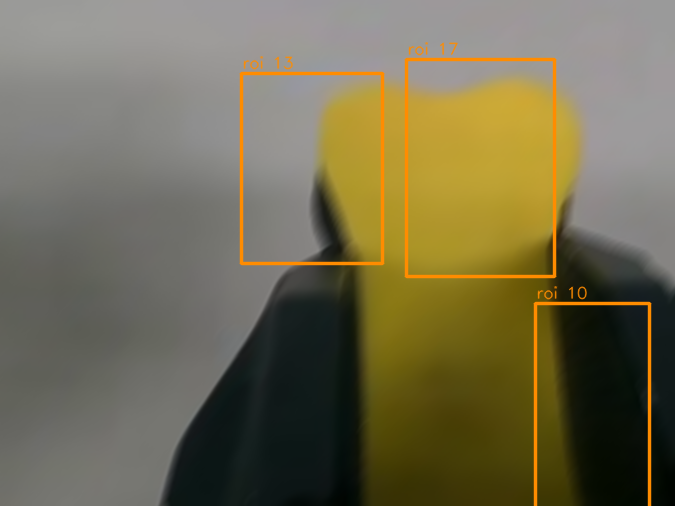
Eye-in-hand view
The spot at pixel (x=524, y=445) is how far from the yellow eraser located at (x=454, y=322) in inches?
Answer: 0.6 inches
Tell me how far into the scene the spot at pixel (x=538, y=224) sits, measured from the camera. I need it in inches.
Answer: 3.8 inches
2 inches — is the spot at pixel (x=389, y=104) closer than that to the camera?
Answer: no
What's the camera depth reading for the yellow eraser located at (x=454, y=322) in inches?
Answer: 3.6 inches
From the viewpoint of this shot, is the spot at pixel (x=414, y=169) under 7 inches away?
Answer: yes
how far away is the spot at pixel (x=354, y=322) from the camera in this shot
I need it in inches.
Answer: 3.2 inches
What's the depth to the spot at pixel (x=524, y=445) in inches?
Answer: 3.5 inches
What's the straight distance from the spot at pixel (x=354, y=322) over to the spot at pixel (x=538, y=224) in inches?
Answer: 1.1 inches
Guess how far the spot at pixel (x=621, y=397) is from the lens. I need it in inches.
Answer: 2.7 inches
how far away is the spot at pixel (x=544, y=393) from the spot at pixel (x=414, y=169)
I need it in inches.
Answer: 1.2 inches
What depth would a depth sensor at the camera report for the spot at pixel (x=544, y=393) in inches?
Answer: 3.6 inches
